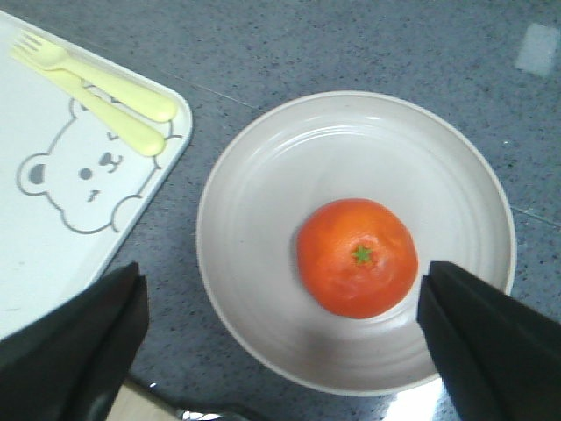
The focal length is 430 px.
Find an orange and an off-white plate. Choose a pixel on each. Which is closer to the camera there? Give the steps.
Orange: pixel (355, 249), depth ≈ 23.5 cm
Off-white plate: pixel (324, 148), depth ≈ 31.5 cm
Compare the depths: 23.5 < 31.5
Answer: orange
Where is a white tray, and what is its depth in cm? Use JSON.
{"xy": [63, 234], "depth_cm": 31.3}
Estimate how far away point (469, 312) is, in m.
0.090
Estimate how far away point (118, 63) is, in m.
0.366
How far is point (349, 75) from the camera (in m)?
0.342
